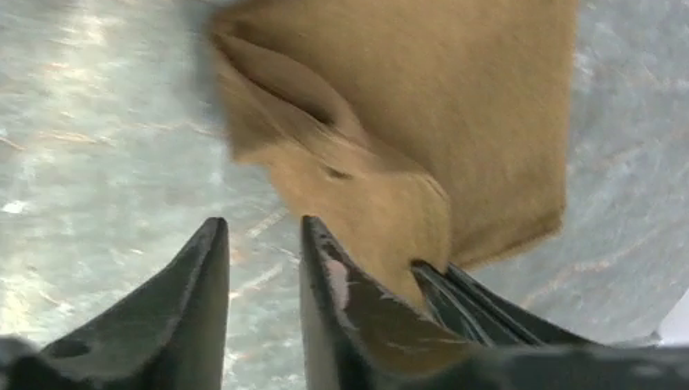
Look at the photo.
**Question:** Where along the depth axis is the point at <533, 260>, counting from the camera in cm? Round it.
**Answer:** 47

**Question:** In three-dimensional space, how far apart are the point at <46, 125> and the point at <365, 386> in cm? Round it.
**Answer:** 17

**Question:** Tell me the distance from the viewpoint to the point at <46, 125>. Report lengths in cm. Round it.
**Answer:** 19

